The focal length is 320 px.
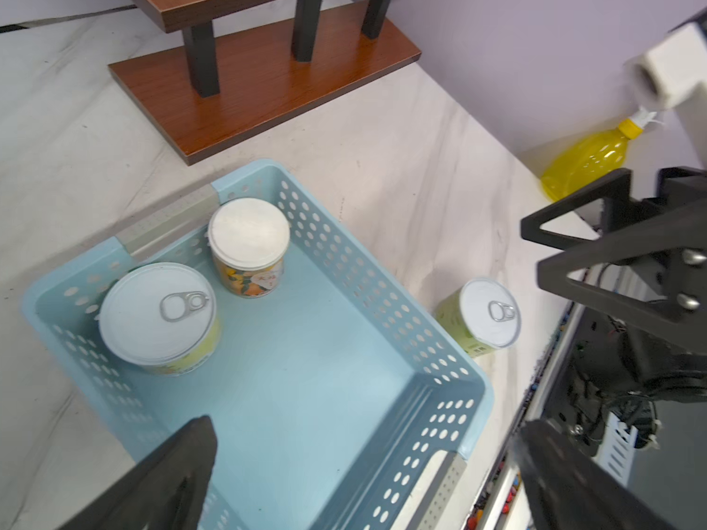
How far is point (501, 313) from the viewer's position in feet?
1.10

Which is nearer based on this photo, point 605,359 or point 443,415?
point 443,415

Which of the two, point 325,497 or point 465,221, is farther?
point 465,221

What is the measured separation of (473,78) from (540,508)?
657mm

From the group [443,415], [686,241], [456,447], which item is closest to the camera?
[686,241]

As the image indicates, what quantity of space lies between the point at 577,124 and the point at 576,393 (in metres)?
0.40

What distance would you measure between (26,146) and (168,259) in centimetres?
20.6

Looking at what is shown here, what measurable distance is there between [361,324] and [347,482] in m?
0.14

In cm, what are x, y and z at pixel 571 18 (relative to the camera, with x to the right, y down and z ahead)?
(32.5, -34.3, 44.4)

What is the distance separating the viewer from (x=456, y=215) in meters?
0.46

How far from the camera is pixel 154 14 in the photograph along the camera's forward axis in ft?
0.80

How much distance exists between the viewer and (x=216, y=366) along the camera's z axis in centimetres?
30.0

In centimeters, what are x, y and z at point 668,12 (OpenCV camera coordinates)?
(40.5, -30.4, 37.6)

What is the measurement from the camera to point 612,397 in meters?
0.37

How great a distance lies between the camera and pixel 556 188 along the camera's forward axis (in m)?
0.53

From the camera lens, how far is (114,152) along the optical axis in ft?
1.18

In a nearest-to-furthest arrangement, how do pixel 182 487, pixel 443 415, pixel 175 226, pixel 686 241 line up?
1. pixel 182 487
2. pixel 686 241
3. pixel 175 226
4. pixel 443 415

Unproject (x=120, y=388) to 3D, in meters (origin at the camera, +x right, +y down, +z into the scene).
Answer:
(-0.169, 0.085, 0.243)

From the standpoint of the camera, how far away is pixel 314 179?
0.42m

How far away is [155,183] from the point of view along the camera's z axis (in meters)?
0.36

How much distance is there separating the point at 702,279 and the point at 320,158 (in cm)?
38.9

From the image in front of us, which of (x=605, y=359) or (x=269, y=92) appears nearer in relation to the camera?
(x=605, y=359)

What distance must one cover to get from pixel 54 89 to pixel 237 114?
19.2 cm
